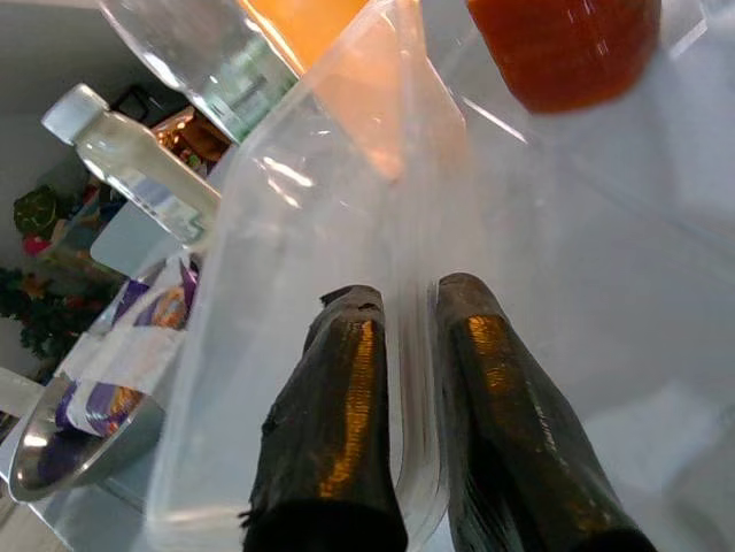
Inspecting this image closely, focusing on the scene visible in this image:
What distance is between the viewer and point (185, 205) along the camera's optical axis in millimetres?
350

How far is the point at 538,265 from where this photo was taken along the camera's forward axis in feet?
0.518

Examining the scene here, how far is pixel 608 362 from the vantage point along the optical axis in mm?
125

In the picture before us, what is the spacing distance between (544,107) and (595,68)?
0.90 inches

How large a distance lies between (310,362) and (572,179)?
0.460ft

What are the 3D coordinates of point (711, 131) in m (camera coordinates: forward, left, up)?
(0.149, -0.109, 0.045)

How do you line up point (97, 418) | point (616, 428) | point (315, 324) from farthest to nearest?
1. point (97, 418)
2. point (616, 428)
3. point (315, 324)

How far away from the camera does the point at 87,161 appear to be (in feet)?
1.044

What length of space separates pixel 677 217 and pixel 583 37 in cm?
7.4

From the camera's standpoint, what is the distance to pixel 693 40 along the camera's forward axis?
0.176 m

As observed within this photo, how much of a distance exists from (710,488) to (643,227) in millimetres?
75

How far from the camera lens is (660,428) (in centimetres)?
11.0

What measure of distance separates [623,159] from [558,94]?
0.133ft

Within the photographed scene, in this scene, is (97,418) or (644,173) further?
(97,418)

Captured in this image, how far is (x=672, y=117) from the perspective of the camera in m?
0.162

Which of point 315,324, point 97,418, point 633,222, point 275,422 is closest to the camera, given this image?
point 275,422

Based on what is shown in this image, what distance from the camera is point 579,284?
0.475 feet

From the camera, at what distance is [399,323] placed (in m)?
0.096

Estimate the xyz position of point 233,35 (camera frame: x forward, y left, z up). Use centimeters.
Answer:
(21.6, 6.3, 11.0)

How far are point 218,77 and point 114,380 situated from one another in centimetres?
17.5

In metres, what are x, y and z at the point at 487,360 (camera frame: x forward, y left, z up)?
(0.065, -0.016, -0.012)

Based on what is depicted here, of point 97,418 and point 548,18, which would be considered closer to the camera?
point 548,18
